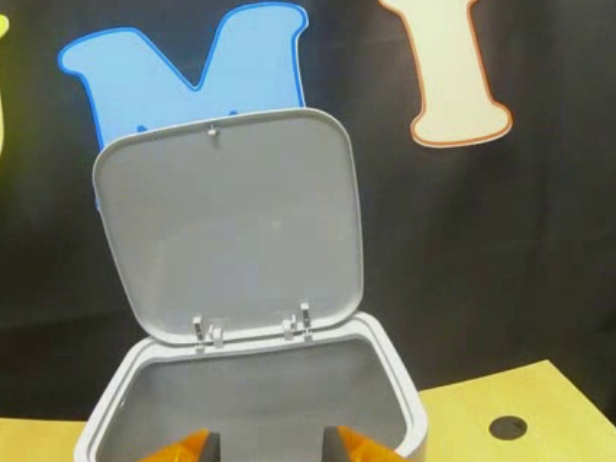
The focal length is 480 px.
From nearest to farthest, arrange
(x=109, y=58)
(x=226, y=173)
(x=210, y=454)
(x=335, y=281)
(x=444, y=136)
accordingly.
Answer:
(x=210, y=454), (x=226, y=173), (x=335, y=281), (x=109, y=58), (x=444, y=136)

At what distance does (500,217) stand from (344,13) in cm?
41.1

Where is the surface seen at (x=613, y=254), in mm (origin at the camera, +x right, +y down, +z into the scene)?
(546, 41, 698)

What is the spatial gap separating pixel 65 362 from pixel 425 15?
32.16 inches

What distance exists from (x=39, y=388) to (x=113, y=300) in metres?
0.25

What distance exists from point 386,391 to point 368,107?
0.46m

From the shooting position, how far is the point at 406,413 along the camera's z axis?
241mm

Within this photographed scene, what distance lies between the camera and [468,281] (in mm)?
696

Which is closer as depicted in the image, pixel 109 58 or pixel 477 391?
pixel 109 58

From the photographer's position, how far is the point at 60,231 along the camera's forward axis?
601mm

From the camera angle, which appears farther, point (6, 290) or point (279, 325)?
point (6, 290)

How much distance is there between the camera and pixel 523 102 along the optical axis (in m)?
0.64

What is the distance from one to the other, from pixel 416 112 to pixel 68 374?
70.6 cm

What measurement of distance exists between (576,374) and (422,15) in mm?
769

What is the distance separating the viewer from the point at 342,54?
59.9 cm

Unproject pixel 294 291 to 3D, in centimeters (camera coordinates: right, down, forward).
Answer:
(-1.0, 5.5, 37.1)

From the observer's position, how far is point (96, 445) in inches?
9.10

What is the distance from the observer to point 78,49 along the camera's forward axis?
547 mm

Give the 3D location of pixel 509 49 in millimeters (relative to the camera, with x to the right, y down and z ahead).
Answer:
(312, -312, 614)

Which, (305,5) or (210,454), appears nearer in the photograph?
(210,454)

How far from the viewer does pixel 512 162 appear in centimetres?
65.7

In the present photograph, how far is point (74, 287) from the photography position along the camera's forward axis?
2.041ft

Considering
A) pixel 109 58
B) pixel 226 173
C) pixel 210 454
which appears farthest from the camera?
pixel 109 58
